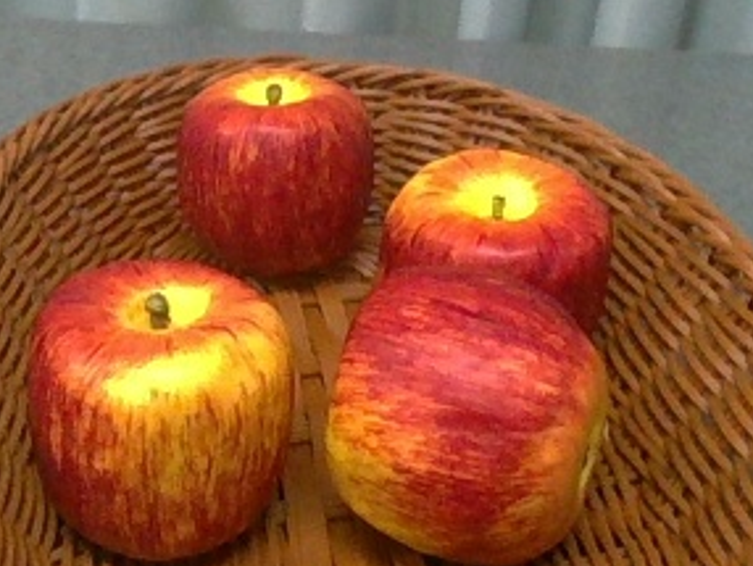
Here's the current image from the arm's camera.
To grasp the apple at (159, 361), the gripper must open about 6.2cm.
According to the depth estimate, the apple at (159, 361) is 23.9cm from the camera.
